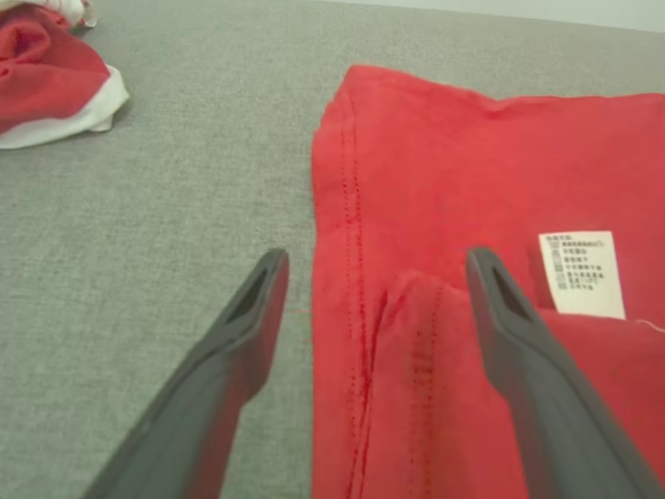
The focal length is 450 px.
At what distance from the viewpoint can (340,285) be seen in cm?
15.5

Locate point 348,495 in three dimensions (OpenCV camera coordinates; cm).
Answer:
(0.4, 6.7, 11.9)

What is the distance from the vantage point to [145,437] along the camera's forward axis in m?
0.066

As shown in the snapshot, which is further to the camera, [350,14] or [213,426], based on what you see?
[350,14]

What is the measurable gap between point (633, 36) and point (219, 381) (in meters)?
0.411

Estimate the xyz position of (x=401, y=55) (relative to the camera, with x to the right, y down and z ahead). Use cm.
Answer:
(4.4, -12.3, 27.5)

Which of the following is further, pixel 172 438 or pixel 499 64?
pixel 499 64

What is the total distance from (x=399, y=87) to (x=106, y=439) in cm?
18.7

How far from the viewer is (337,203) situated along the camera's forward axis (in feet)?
0.573

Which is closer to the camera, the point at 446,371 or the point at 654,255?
the point at 446,371

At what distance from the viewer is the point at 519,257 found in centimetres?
16.4

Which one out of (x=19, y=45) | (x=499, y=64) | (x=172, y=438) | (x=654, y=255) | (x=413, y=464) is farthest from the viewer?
(x=499, y=64)

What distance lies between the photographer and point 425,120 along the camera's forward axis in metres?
0.208

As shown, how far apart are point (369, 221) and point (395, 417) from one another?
2.84 inches

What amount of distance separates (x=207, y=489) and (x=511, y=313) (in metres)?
0.061

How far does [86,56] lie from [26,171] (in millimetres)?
70

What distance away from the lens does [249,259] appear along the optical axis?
0.552ft

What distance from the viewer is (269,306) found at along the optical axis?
9.3cm

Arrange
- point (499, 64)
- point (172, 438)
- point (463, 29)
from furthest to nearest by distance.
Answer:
point (463, 29) > point (499, 64) > point (172, 438)

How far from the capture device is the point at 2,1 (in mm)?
193

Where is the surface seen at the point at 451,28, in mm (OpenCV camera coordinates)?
(88, -162, 315)

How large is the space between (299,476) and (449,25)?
0.318 metres

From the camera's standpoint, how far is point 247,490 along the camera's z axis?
12.5 cm
